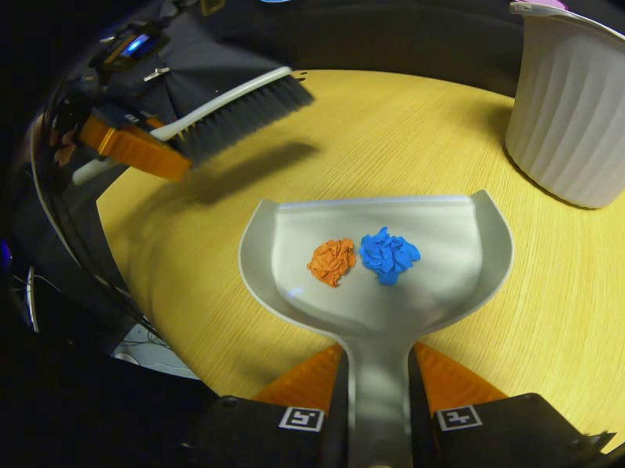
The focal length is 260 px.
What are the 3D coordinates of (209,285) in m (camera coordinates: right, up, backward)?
(-0.108, -0.057, -0.236)

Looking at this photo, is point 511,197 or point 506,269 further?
point 511,197

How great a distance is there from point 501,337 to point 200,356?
254mm

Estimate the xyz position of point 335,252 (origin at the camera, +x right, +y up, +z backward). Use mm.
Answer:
(17, -16, -191)

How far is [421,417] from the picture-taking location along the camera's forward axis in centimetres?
6.1

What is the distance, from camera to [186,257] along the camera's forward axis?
27.1cm

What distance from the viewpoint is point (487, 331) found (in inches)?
5.32

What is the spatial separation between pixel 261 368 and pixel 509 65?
0.645 meters

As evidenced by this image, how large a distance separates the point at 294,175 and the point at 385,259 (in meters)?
0.176

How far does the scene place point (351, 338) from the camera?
12.3 centimetres

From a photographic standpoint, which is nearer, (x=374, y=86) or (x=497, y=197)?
(x=497, y=197)

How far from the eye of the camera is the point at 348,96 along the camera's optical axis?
41.5cm

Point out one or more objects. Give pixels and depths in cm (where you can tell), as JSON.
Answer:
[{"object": "dustpan", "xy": [439, 263], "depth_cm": 16.8}, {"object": "broom", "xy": [239, 115]}, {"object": "tabletop", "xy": [580, 310], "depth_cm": 10.6}, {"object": "orange wad", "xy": [332, 259], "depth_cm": 18.9}]

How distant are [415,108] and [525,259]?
0.325 meters

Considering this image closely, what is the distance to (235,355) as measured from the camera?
0.603 feet

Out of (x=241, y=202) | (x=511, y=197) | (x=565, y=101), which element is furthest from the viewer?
(x=241, y=202)

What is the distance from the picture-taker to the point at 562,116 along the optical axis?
0.104 m

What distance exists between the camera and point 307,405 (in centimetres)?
7.9
